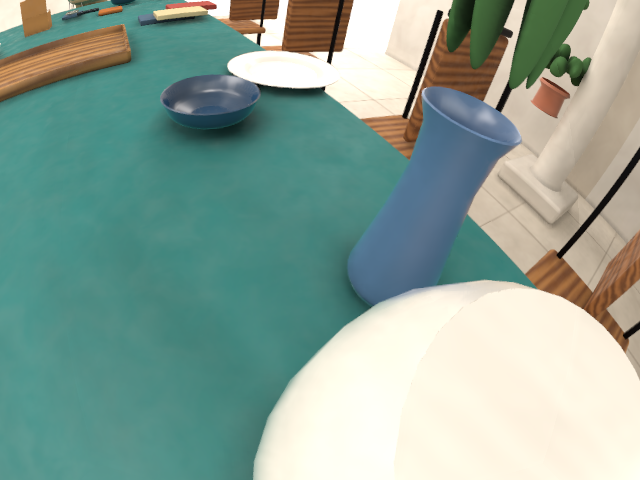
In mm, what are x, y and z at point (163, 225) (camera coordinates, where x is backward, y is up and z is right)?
(-345, 16, -177)

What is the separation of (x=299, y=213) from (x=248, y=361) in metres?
0.191

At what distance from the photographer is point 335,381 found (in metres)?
0.078

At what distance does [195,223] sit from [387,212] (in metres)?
0.214

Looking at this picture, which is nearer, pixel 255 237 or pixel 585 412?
pixel 585 412

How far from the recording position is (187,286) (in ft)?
0.989

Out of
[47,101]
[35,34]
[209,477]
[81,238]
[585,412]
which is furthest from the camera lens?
[35,34]

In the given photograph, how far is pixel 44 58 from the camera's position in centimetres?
67.4

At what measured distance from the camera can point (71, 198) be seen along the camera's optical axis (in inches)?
13.59

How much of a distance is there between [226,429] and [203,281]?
0.144 m

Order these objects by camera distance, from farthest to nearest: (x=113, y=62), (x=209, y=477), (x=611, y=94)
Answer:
(x=611, y=94), (x=113, y=62), (x=209, y=477)

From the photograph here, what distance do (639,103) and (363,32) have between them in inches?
165.81

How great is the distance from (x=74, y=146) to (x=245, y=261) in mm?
372

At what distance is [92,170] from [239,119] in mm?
235

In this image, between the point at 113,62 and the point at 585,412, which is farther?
the point at 113,62

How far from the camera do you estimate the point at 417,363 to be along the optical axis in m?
0.067

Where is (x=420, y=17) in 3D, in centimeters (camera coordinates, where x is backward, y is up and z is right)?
(-312.8, 260.2, 117.5)

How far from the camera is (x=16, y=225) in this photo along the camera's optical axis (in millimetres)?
298

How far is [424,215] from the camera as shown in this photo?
24.3 cm

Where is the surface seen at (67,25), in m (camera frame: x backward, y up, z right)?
(-1.011, 1.028, -1.210)

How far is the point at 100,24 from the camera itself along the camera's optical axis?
38.60 inches

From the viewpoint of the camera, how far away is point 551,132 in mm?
2414

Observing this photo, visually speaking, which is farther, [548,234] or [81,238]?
[548,234]
